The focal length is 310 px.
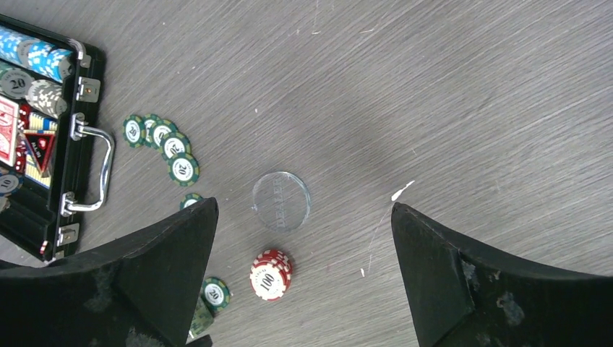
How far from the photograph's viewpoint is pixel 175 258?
0.347ft

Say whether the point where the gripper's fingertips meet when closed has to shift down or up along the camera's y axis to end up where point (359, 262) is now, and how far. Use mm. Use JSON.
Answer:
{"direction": "down", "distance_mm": 70}

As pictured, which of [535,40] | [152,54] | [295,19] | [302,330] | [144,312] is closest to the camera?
[144,312]

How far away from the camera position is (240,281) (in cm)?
35.6

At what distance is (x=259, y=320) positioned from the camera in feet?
1.16

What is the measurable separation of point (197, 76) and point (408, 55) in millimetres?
221

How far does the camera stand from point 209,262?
0.37 meters

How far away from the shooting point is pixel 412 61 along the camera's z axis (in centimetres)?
26.7

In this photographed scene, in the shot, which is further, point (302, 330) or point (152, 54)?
point (152, 54)

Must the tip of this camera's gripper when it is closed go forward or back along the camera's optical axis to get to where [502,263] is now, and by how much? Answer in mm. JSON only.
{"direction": "back", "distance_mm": 72}

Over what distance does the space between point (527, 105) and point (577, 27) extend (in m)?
0.06

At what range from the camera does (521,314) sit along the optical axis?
0.197ft

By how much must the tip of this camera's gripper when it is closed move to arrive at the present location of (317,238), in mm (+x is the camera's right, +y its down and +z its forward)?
(12, 49, 168)

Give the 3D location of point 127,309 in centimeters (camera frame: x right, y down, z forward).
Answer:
(-4.6, 3.4, 7.8)

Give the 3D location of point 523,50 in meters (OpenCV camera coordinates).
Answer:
(0.166, -0.096, 0.239)

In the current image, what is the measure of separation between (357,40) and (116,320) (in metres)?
0.27

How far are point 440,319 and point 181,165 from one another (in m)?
0.33

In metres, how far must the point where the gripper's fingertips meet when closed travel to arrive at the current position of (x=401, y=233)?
0.05

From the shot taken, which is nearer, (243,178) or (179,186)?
(243,178)

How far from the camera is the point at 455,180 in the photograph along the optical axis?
267mm

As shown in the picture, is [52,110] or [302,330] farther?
[52,110]

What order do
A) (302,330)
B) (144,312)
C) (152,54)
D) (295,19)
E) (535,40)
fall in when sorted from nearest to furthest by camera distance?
(144,312), (535,40), (295,19), (302,330), (152,54)

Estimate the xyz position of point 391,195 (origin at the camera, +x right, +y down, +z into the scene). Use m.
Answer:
(0.076, 0.019, 0.287)

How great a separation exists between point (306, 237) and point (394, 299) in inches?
4.06

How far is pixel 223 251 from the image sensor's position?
14.14 inches

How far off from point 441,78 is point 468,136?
0.175ft

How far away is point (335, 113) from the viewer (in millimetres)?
296
